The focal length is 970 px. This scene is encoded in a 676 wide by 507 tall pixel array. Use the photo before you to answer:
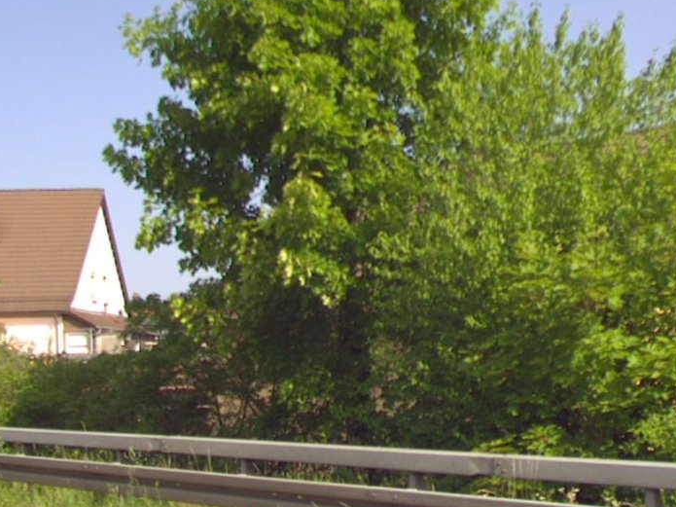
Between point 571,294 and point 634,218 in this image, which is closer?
point 571,294

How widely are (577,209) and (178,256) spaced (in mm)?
4545

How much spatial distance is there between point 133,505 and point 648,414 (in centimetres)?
517

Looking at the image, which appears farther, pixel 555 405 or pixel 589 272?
pixel 589 272

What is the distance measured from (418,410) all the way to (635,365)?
8.29 ft

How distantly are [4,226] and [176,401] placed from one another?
37.5 meters

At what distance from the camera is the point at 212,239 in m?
10.8

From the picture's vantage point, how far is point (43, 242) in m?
47.9

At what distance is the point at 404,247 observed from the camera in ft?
30.3

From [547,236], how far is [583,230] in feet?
2.01

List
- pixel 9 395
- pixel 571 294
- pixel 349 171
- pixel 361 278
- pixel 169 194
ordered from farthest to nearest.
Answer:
pixel 9 395
pixel 169 194
pixel 349 171
pixel 361 278
pixel 571 294

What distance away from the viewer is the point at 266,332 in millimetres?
10743

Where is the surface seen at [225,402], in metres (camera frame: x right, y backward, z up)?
(-1.71, -14.68, -2.20)

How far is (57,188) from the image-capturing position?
51.0 m

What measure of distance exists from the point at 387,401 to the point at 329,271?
167 centimetres

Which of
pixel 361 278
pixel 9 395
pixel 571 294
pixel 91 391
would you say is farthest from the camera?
pixel 9 395

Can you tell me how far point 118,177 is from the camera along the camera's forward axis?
11.4m

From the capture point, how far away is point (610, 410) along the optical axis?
8346 millimetres

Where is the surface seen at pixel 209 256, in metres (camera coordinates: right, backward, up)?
(-1.41, -10.87, -0.04)

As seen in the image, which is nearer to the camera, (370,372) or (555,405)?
(555,405)

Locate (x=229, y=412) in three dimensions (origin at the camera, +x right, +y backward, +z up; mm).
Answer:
(-1560, -13910, -2219)

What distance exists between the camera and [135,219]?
11050mm

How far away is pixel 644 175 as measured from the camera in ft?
28.3
